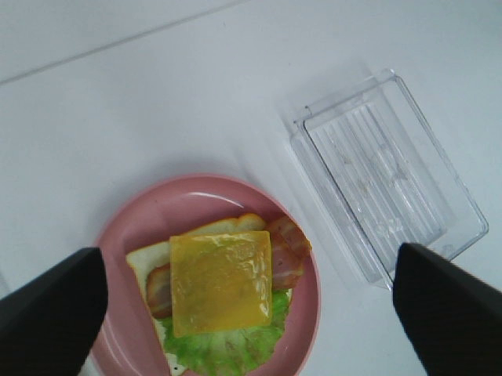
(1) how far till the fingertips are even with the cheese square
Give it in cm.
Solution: 18.0
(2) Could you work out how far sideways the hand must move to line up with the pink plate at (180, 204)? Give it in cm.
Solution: left by 6.1
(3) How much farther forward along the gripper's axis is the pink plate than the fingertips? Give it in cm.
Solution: 22.8
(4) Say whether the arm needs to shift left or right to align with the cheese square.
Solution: left
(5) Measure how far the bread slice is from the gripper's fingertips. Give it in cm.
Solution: 23.5
